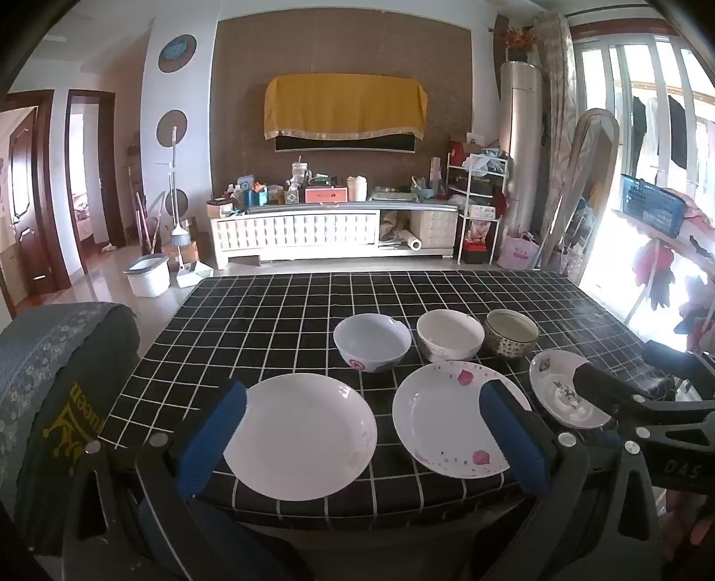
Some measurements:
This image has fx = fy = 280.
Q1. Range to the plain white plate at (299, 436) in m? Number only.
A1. 0.280

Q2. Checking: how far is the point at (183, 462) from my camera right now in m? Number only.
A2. 0.060

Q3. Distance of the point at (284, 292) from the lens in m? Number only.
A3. 0.632

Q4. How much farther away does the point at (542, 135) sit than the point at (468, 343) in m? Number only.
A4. 1.203

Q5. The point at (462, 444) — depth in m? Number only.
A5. 0.284

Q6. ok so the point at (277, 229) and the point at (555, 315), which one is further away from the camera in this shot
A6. point at (277, 229)

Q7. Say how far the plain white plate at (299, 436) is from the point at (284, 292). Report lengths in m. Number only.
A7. 0.402

